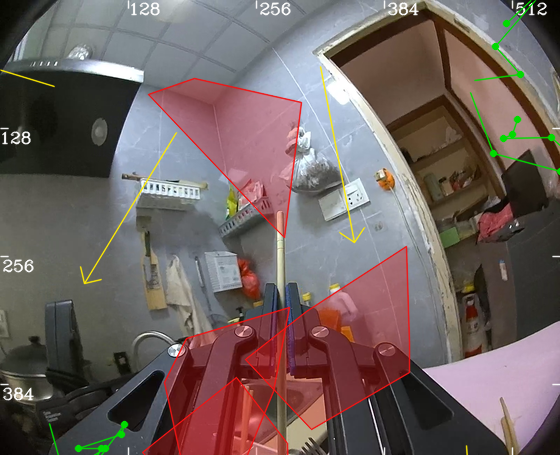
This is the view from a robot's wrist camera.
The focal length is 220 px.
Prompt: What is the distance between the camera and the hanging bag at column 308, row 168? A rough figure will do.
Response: approx. 68 centimeters

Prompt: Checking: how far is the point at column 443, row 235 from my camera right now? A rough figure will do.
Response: approx. 131 centimeters

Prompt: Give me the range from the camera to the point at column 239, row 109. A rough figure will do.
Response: approx. 109 centimeters

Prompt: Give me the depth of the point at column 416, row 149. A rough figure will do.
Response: approx. 158 centimeters

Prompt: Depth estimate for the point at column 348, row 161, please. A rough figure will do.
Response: approx. 68 centimeters

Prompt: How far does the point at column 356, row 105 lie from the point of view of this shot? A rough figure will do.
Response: approx. 66 centimeters

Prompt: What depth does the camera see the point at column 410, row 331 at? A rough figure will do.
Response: approx. 53 centimeters

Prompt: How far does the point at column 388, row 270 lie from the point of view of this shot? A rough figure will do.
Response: approx. 59 centimeters

